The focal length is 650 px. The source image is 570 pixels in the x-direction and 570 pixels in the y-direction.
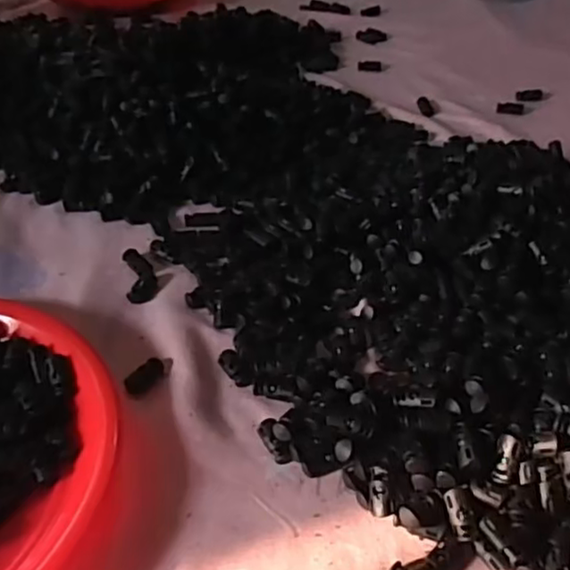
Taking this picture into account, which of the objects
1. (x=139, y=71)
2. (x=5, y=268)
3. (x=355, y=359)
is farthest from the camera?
(x=139, y=71)

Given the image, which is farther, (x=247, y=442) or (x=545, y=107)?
(x=545, y=107)

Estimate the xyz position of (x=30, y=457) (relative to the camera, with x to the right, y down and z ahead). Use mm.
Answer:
(-142, 97, 359)

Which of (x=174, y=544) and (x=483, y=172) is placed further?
(x=483, y=172)

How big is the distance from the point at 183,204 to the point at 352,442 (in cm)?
27.6

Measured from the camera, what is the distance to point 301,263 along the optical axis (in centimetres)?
48.9

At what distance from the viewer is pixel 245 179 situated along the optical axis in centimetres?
57.9

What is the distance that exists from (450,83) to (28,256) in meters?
0.48

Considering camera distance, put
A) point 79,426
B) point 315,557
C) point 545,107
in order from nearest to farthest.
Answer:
1. point 315,557
2. point 79,426
3. point 545,107

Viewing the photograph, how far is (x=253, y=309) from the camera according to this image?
1.490 ft

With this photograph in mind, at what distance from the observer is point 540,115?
68.4 cm

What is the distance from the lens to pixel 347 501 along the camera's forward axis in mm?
363

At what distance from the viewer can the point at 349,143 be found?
613 mm

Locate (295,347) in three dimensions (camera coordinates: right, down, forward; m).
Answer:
(0.007, 0.042, 0.435)

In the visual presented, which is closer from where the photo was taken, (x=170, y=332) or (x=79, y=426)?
(x=79, y=426)

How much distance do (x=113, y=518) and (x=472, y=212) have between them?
0.33 meters

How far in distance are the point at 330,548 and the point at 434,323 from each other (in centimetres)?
17.2

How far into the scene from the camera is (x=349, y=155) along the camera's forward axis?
1.962 ft

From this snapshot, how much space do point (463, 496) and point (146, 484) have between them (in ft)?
0.57

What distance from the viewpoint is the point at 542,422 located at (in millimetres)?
381

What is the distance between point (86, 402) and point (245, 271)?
154mm

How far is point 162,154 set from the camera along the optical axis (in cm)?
57.0

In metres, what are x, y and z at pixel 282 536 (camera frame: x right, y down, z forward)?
(-0.001, 0.136, 0.348)
